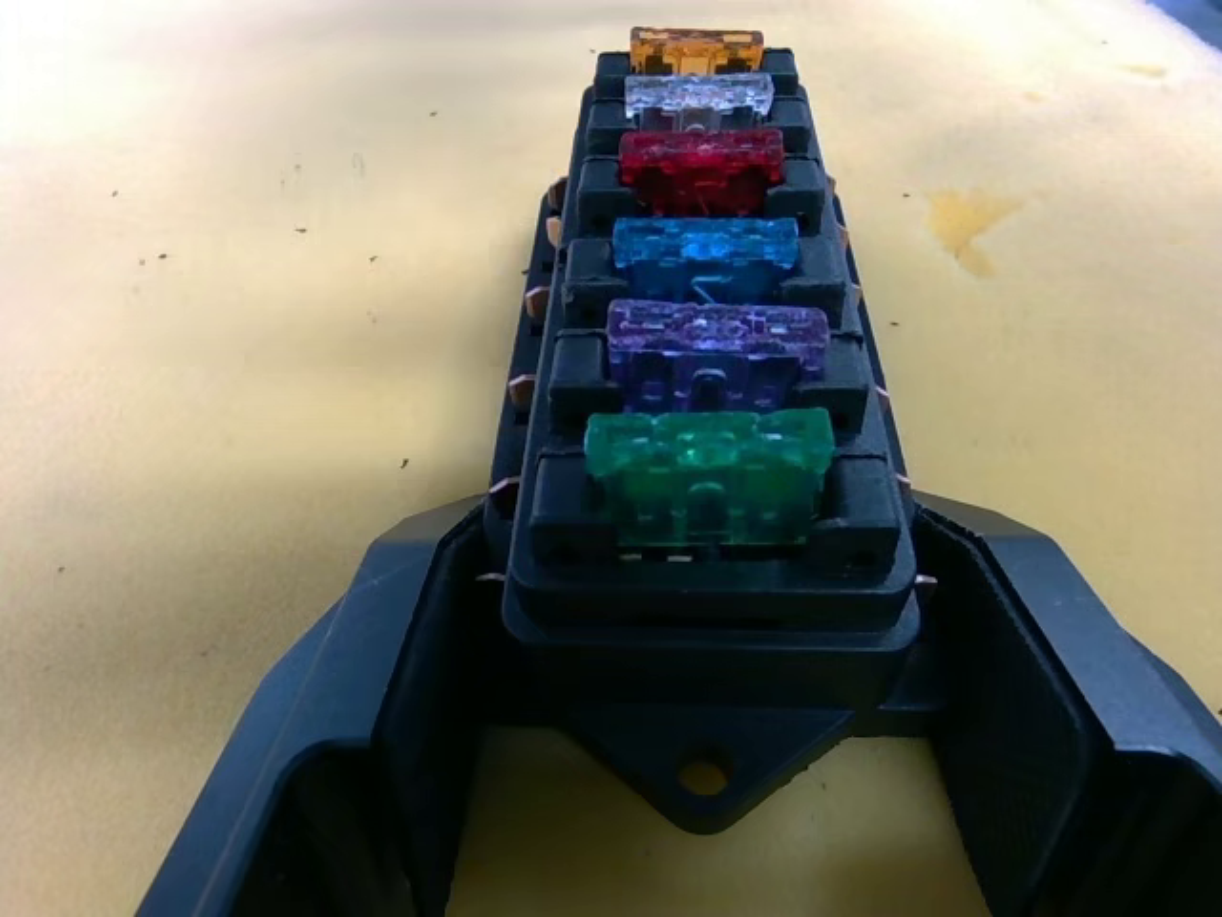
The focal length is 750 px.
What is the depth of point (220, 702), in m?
0.088
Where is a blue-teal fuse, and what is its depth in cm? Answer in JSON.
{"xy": [697, 258], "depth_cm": 9.1}
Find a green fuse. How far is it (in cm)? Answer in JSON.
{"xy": [736, 476], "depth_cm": 6.6}
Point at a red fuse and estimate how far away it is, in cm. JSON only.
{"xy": [697, 172], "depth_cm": 10.6}
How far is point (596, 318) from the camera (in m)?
0.091
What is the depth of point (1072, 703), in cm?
6.0
